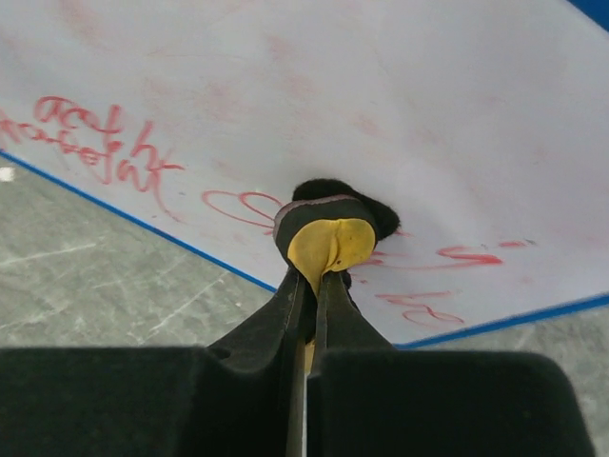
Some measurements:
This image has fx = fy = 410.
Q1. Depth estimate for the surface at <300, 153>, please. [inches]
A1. Depth: 5.2 inches.

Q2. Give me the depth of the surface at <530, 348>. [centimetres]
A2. Somewhere near 26.8 centimetres.

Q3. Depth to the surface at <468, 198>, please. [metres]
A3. Estimated at 0.123 metres.

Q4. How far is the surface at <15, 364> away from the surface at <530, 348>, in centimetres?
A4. Best guess: 30.1 centimetres.

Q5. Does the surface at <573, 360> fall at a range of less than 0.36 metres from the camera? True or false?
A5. True.

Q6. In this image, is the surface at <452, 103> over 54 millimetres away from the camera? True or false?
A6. True.

